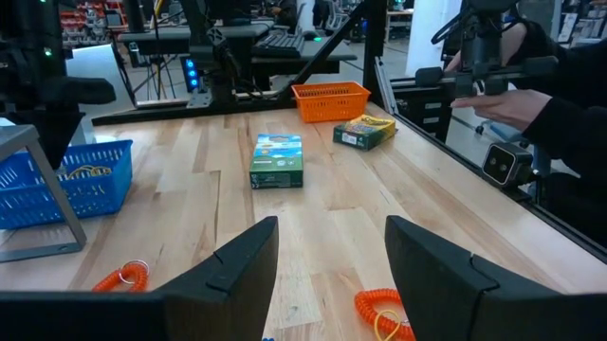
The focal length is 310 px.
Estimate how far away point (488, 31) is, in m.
0.388
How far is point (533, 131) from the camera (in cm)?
38.6
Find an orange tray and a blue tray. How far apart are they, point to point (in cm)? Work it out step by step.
Orange tray: at (329, 100), depth ≈ 63.7 cm
Blue tray: at (96, 193), depth ≈ 35.6 cm
Offset across the image ≈ 34.2 cm
Depth offset = 63.7 - 35.6 = 28.1 cm
Total distance = √(offset across the image² + depth offset²) = √(34.2² + 28.1²) = 44.3 cm
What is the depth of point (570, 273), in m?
0.279
